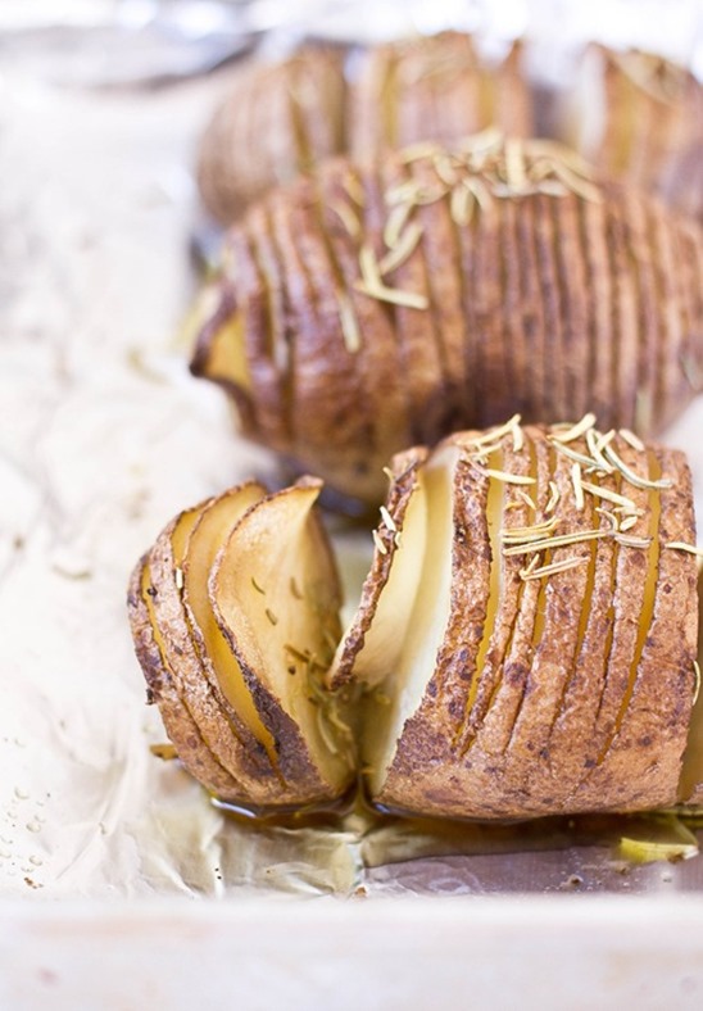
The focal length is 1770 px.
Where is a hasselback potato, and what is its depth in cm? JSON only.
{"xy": [440, 635], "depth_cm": 31.4}
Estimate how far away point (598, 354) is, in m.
0.392
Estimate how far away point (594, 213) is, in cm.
39.8
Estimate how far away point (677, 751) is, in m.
0.314
